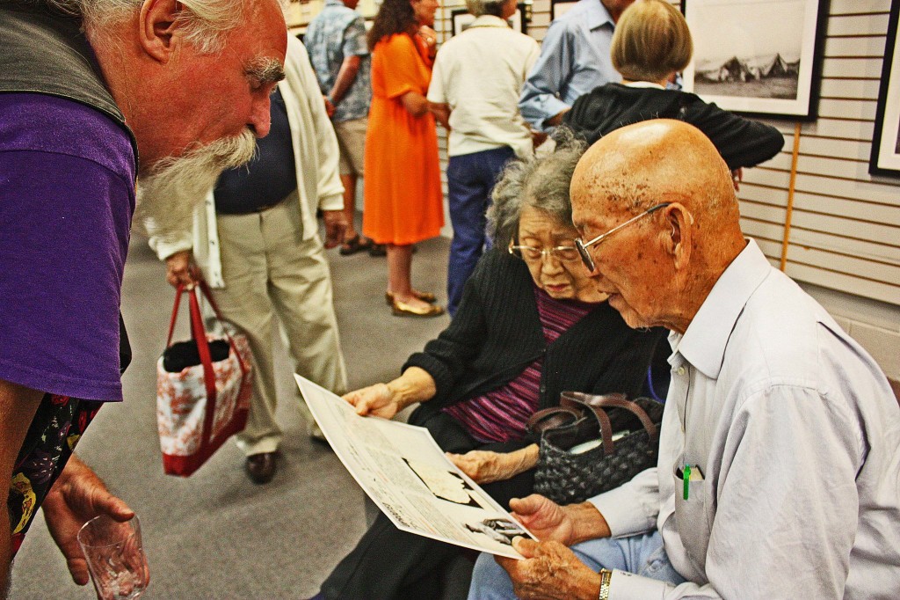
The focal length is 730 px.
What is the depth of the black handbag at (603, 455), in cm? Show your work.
Opposite edges: (528, 425), (660, 425)
Physical span ≈ 30.0 cm
Span in the image = 660 - 528 = 132 px
Distance = focal length × physical span / span in the image = 730 × 30.0 / 132 = 165.9 cm
